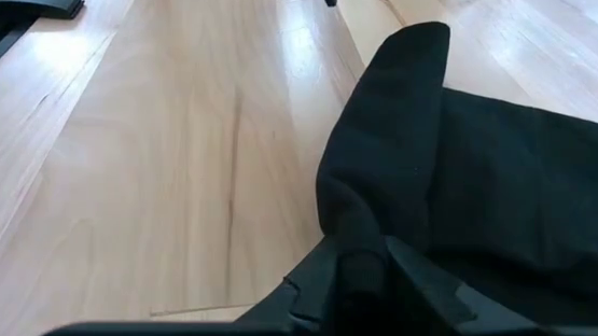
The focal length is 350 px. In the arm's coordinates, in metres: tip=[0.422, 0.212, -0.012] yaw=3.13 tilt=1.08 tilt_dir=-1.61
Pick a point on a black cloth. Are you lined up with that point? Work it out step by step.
Black cloth: at (359, 262)
Going straight down, the gripper lands at: (361, 248)
Offset right in the picture ≈ -0.004 m
Offset up in the picture ≈ -0.013 m
Picture right, in the arm's axes = (cos(yaw), sin(yaw)) = (cos(3.13), sin(3.13)) = (-1.000, 0.012)
Picture up, in the arm's axes = (-sin(yaw), cos(yaw)) = (-0.012, -1.000)
Move = offset right × picture right + offset up × picture up = -0.004 × (-1.000, 0.012) + (-0.013) × (-0.012, -1.000) = (0.004, 0.013) m
New position = tip + move = (0.422, 0.212) + (0.004, 0.013) = (0.426, 0.225) m
Distance to move = √(0.004² + 0.013²) = 0.014 m
Lined up (within 0.02 m)? 0.014 < 0.02, so yes
